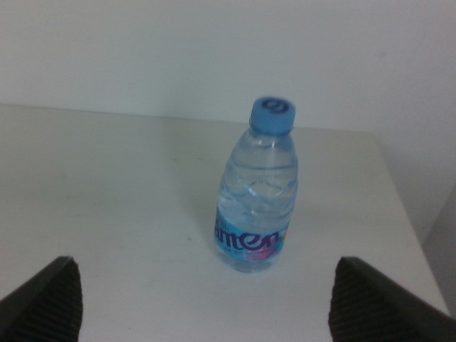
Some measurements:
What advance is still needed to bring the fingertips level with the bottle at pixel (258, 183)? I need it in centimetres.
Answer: Roughly 20.0cm
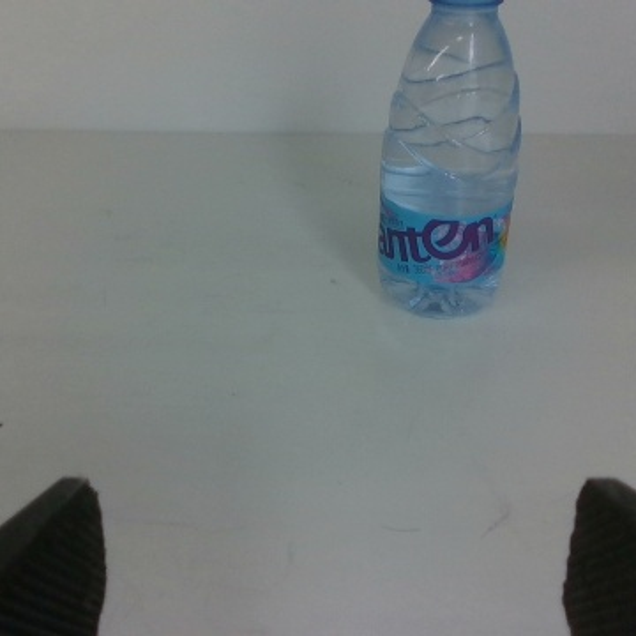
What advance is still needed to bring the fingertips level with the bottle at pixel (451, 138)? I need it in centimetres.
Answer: Roughly 25.9cm
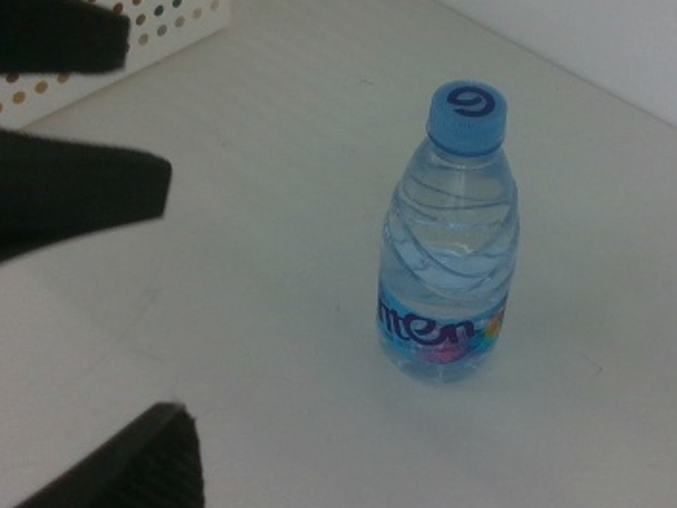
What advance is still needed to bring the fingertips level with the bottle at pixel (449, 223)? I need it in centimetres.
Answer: Roughly 23.8cm
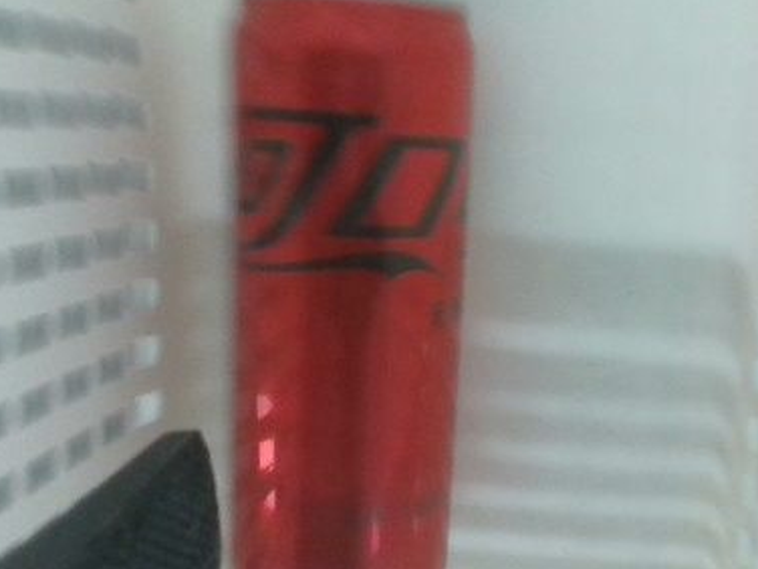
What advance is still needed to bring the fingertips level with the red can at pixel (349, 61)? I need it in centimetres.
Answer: Roughly 8.5cm
